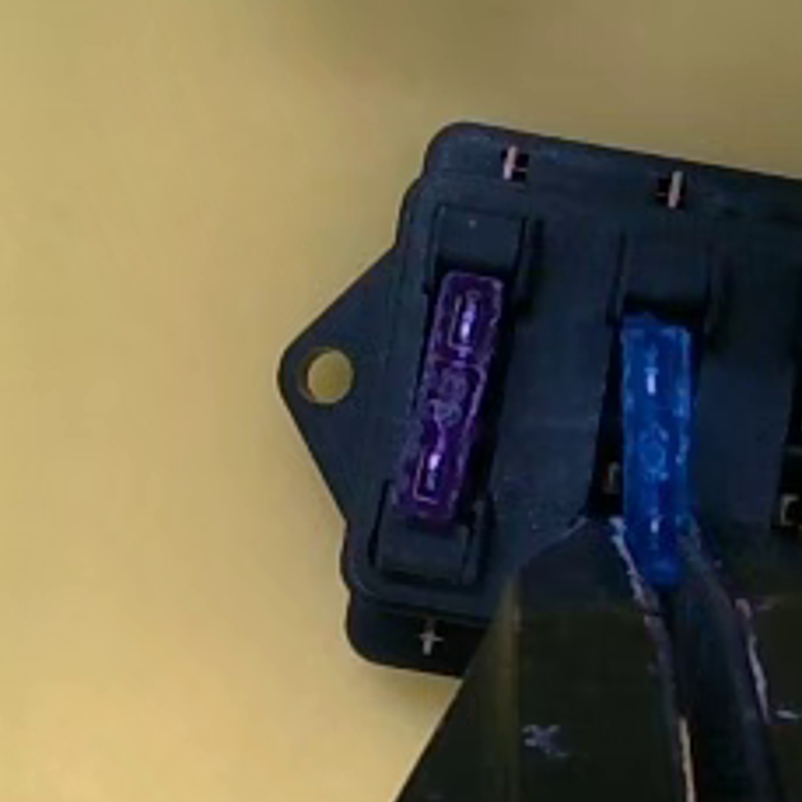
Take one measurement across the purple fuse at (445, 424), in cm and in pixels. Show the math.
Physical span: about 1.9 cm
Opposite edges: (427, 519), (475, 275)
Span in pixels = sqrt((475 - 427)^2 + (519 - 275)^2) = 249 px
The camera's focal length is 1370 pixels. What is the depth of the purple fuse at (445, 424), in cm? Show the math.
Depth = focal length * physical span / span in pixels = 1370 * 1.9 / 249 = 10.5 cm
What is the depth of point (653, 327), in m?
0.106
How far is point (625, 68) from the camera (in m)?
0.130
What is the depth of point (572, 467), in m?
0.108
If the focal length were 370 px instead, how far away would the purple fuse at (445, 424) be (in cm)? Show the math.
Depth = focal length * physical span / span in pixels = 370 * 1.9 / 249 = 2.8 cm
